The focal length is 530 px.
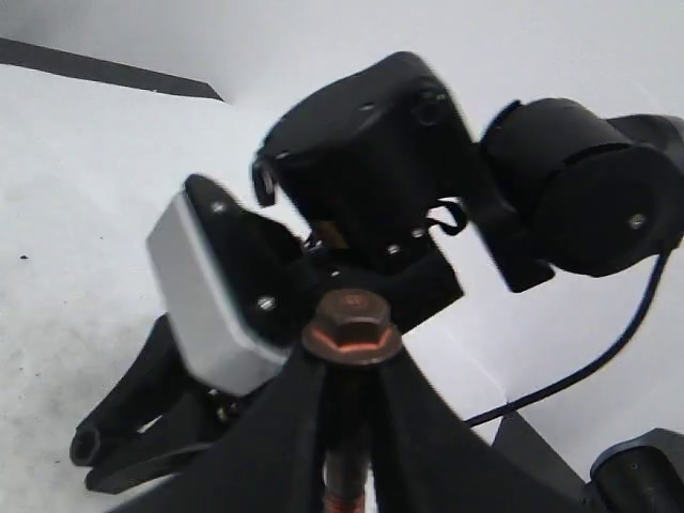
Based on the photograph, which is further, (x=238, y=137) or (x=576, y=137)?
(x=238, y=137)

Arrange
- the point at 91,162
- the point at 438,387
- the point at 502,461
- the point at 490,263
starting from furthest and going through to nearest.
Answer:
the point at 490,263 > the point at 438,387 > the point at 91,162 > the point at 502,461

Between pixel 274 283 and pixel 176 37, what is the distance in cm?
77.2

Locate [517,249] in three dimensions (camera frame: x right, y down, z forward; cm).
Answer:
(7.3, 0.7, 22.0)

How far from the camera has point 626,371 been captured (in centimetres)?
64.0

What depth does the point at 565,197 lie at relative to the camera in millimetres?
204

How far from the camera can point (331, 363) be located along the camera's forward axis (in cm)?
9.8

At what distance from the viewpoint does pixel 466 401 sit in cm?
61.5

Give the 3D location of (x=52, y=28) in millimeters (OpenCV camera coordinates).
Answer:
(-508, -360, 935)

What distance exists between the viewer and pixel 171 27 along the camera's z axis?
2.719 feet

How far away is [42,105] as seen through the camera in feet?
1.626

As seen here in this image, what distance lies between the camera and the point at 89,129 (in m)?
0.517

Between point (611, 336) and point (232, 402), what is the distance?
570mm

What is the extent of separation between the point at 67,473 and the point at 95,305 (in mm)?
121

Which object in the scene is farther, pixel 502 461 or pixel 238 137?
pixel 238 137

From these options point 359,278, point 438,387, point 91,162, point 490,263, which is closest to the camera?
point 359,278

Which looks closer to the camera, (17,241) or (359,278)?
(359,278)

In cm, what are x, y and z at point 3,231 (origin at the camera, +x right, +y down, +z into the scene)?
(-22.8, -0.2, 35.9)

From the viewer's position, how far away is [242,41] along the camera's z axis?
30.72 inches

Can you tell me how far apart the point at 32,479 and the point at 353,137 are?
0.760 ft

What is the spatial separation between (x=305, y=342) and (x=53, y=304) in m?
0.300

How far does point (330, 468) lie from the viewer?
108 millimetres

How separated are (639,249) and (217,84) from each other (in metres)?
0.719
